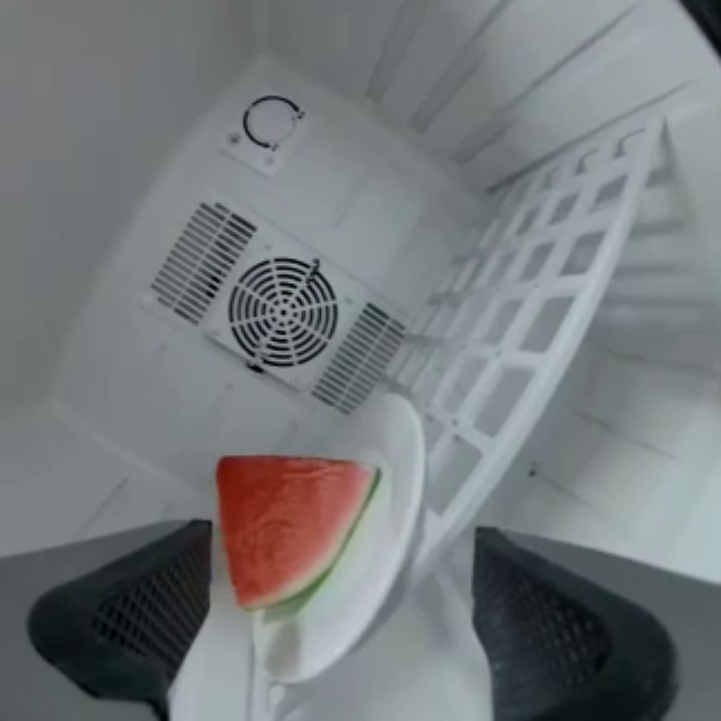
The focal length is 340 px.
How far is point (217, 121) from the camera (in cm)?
22.0
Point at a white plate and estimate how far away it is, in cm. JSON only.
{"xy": [382, 534], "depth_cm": 12.7}
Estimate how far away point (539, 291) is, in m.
0.130
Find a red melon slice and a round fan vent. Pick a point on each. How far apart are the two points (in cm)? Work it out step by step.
Red melon slice: pixel (289, 512), depth ≈ 14.8 cm
Round fan vent: pixel (284, 300), depth ≈ 24.9 cm
Offset in the image plane ≈ 11.9 cm
Depth offset = 24.9 − 14.8 = 10.1 cm
Distance = √(offset in the image plane² + depth offset²) = √(11.9² + 10.1²) = 15.6 cm
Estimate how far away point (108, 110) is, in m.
0.138
